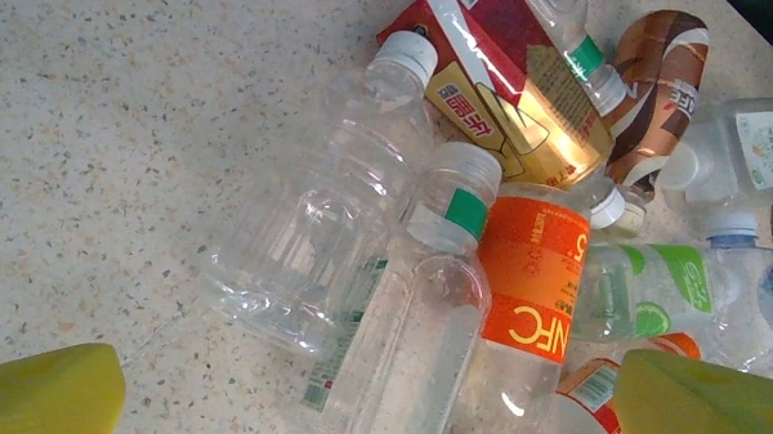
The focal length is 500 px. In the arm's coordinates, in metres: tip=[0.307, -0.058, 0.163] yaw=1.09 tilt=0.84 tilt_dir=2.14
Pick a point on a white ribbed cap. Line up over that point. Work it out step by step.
White ribbed cap: pixel (405, 48)
Spot straight below the gripper: (201, 332)
Offset right in the picture ≈ 0.080 m
Offset up in the picture ≈ 0.139 m
Picture right, in the arm's axes = (cos(yaw), sin(yaw)) = (cos(1.09), sin(1.09)) = (0.462, 0.887)
Picture up, in the arm's axes = (-sin(yaw), cos(yaw)) = (-0.887, 0.462)
Move = offset right · picture right + offset up · picture up = 0.080 · (0.462, 0.887) + 0.139 · (-0.887, 0.462) = (-0.086, 0.135) m
Target = tip + move = (0.307, -0.058) + (-0.086, 0.135) = (0.221, 0.077) m
Distance to move = √((-0.086)² + 0.135²) = 0.160 m
Already lined up (within 0.02 m)? 0.160 ≥ 0.02, so no
